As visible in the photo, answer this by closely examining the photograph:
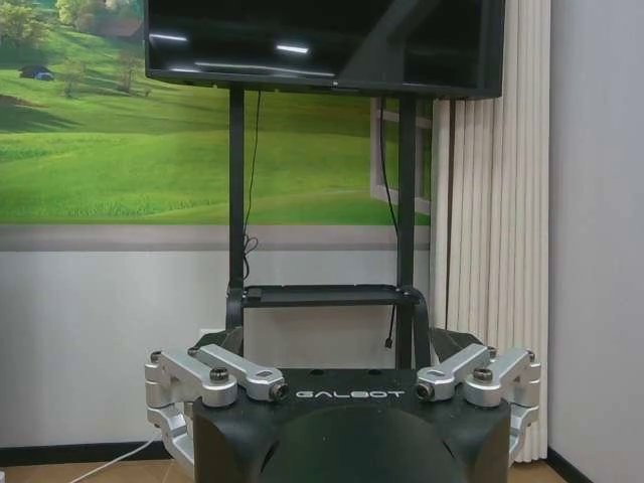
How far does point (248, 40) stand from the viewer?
101.6 cm

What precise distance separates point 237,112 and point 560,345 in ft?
4.039

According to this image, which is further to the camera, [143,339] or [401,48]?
[143,339]

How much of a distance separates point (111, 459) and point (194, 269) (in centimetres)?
68.1

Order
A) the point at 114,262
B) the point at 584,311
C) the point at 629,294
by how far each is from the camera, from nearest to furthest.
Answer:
the point at 629,294
the point at 584,311
the point at 114,262

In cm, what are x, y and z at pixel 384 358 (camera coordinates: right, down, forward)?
(23.2, 39.3, 136.3)

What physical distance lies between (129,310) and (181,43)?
2.696 ft

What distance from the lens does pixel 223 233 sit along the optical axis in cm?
128.9

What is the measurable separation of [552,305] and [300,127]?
101.0cm

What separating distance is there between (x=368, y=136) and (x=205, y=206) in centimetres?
58.8

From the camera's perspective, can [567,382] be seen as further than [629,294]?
Yes

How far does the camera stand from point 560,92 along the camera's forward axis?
122.4 cm

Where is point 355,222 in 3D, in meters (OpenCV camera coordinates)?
(0.128, -0.076, 1.332)

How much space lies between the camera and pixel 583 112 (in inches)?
45.10

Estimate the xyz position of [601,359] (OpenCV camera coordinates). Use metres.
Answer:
(0.798, 0.322, 1.100)

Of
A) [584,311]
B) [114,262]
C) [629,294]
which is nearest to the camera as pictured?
[629,294]

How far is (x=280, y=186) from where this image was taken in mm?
1298

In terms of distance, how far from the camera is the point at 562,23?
1.210m

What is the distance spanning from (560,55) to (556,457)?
4.203 feet

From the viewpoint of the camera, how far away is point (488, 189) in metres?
1.225

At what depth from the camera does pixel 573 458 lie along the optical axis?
1.205 meters

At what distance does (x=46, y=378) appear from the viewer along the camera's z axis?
1.259m

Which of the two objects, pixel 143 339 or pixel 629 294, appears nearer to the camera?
pixel 629 294
